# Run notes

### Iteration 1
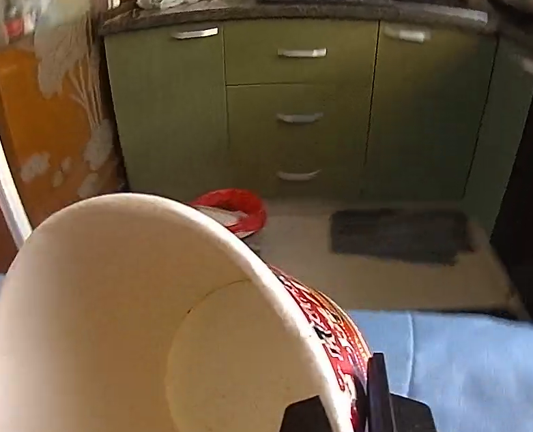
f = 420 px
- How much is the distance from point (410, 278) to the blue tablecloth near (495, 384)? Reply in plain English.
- The straight-line distance between point (410, 278) and the blue tablecloth near (495, 384) is 115.3 centimetres.
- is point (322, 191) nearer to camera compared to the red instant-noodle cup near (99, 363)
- No.
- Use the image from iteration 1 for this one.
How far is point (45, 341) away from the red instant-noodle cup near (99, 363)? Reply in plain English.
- Point (45, 341) and the red instant-noodle cup near (99, 363) are 2.3 centimetres apart.

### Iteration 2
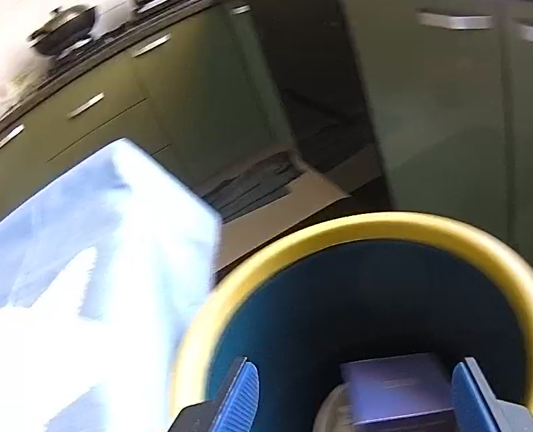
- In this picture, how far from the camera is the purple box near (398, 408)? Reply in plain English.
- The camera is separated from the purple box near (398, 408) by 27.1 centimetres.

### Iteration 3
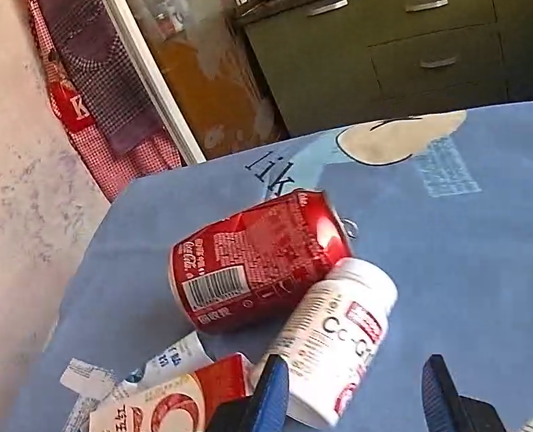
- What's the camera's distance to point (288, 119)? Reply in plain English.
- The distance from the camera to point (288, 119) is 164.9 centimetres.
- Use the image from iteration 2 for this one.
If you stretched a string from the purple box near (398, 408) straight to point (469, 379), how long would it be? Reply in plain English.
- The distance separating the purple box near (398, 408) and point (469, 379) is roughly 20.8 centimetres.
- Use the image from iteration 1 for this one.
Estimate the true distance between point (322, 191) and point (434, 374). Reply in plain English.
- The distance from point (322, 191) to point (434, 374) is 132.3 centimetres.

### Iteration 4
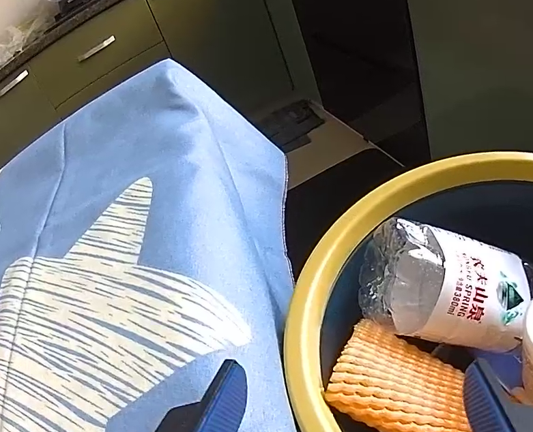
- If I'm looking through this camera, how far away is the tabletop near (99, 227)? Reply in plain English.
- The depth of the tabletop near (99, 227) is 25.7 centimetres.
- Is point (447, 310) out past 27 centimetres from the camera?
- No.
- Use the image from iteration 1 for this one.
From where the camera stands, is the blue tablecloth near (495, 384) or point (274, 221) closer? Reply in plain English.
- Between the blue tablecloth near (495, 384) and point (274, 221), the one more in the foreground is the blue tablecloth near (495, 384).
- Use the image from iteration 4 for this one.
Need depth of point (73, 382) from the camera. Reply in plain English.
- From the lens, point (73, 382) is about 17.4 centimetres away.
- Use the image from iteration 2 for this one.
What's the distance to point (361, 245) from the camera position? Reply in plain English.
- Point (361, 245) sits 30.9 centimetres from the camera.
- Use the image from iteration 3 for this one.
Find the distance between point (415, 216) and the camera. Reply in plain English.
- The picture puts point (415, 216) at a depth of 28.9 centimetres.
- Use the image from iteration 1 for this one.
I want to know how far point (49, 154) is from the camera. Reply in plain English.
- Point (49, 154) is at a depth of 103.3 centimetres.
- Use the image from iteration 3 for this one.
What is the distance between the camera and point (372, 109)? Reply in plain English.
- Point (372, 109) sits 152.9 centimetres from the camera.
